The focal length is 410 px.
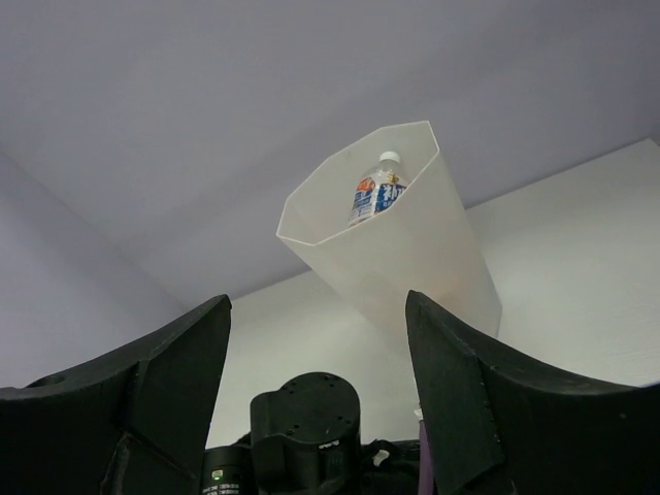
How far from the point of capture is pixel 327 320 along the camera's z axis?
0.786 metres

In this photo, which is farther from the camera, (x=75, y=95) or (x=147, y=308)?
(x=147, y=308)

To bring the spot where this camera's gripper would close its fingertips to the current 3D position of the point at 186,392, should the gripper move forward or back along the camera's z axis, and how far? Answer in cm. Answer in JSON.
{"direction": "back", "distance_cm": 4.5}

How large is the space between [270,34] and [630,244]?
60.4cm

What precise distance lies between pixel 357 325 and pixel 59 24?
0.724 meters

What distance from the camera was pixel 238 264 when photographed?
0.995 meters

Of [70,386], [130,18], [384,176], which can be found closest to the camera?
[70,386]

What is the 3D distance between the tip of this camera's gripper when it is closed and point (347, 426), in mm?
118

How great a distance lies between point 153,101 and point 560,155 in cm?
72.9

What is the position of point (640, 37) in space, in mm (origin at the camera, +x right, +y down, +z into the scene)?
(427, -295, 559)

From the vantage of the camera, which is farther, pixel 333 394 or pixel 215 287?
pixel 215 287

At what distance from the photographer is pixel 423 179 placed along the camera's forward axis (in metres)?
0.387

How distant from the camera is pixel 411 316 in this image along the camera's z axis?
140 millimetres

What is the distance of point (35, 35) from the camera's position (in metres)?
0.702

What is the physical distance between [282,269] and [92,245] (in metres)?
0.462

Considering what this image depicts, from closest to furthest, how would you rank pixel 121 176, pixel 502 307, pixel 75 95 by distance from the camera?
pixel 502 307 → pixel 75 95 → pixel 121 176

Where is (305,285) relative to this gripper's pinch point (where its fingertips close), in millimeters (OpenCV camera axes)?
(-54, 58, 771)

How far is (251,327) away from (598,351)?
0.670 meters

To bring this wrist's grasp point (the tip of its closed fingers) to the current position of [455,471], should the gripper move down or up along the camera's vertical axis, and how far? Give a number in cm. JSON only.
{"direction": "down", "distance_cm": 3.2}

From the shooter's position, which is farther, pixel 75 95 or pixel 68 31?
pixel 75 95

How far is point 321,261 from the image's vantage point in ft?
1.420

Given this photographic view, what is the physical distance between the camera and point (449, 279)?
0.449 m

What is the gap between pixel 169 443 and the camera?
0.094m

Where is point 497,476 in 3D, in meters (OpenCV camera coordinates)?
(0.029, 0.040, 0.071)

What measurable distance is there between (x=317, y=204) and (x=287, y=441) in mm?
367

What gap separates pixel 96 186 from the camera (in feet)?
2.971

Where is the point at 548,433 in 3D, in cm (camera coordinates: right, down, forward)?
(2.8, 2.4, 5.3)
